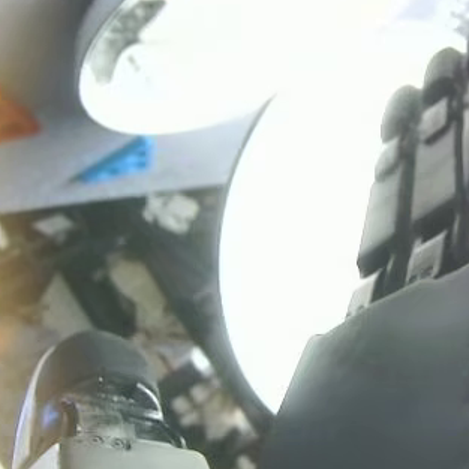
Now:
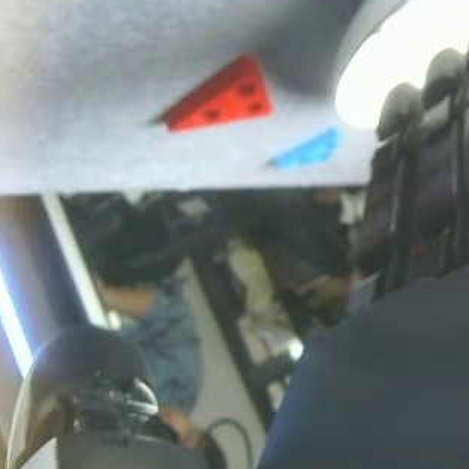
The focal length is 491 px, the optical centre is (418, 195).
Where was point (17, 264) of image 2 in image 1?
out of view
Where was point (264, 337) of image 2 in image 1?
[161, 352]
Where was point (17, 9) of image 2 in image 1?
out of view
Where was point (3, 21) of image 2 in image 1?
out of view
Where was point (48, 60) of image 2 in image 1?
out of view
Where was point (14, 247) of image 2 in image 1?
out of view
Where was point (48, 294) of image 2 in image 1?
out of view
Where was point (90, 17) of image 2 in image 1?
out of view
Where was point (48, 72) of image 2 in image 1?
out of view
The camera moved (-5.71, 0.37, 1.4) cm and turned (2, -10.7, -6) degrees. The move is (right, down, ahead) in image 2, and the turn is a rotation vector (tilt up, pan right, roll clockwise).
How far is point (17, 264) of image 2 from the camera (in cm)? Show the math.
Same point in image 1: out of view, so can't triangulate
Depth ~ 44.8 cm
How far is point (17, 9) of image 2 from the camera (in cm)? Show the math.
Same point in image 1: out of view, so can't triangulate
Depth ~ 13.1 cm
